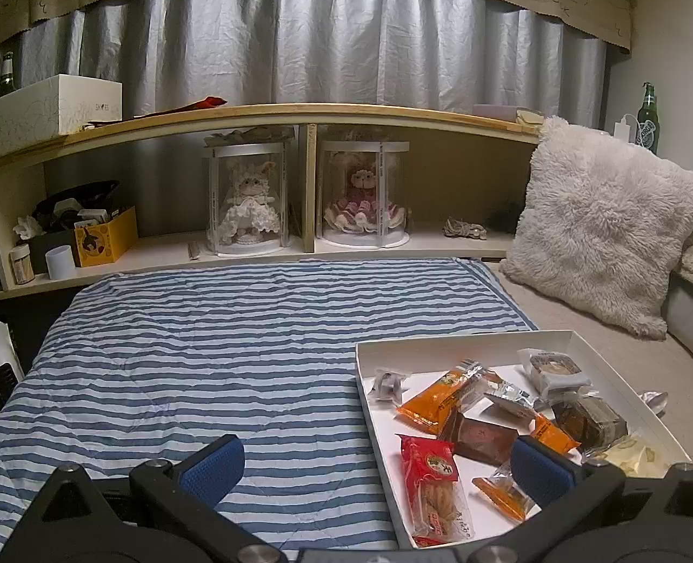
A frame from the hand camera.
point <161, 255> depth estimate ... 78 centimetres.
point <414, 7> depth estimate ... 87 centimetres.
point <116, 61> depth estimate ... 81 centimetres.
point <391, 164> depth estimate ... 78 centimetres.
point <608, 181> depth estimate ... 61 centimetres.
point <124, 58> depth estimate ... 81 centimetres.
